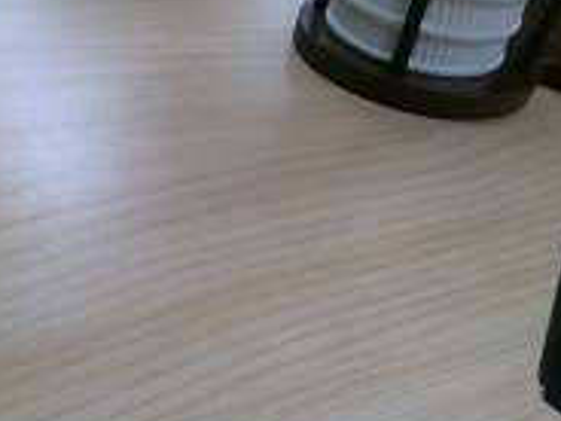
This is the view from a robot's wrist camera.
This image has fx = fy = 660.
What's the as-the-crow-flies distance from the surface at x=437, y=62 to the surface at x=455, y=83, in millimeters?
11 millimeters
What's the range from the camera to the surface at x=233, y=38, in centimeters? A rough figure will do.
31 centimeters
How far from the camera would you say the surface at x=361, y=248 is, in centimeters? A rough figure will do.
21 centimeters
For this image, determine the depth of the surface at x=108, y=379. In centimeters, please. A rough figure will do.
14 centimeters
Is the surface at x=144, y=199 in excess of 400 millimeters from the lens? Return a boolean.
false
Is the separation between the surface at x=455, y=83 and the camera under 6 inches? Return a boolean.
false
